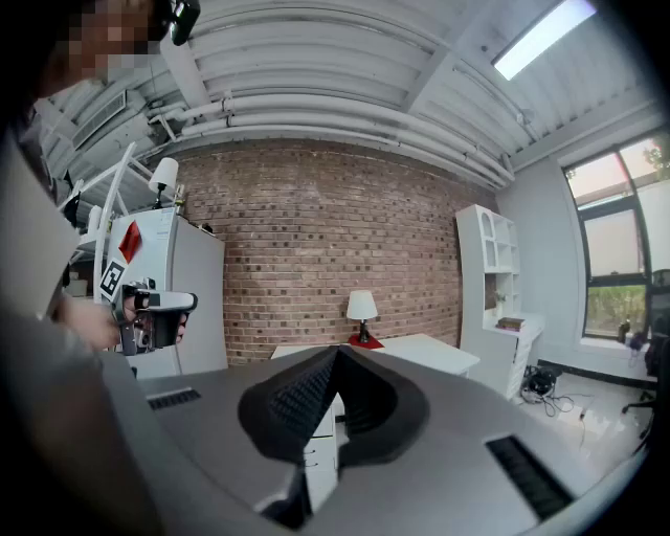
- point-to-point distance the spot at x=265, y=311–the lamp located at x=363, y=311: 70 centimetres
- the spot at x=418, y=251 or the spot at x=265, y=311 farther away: the spot at x=418, y=251
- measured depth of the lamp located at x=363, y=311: 101 centimetres
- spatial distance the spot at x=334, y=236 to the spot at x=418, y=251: 78 centimetres
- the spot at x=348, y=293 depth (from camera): 120 centimetres
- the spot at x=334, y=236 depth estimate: 122 centimetres
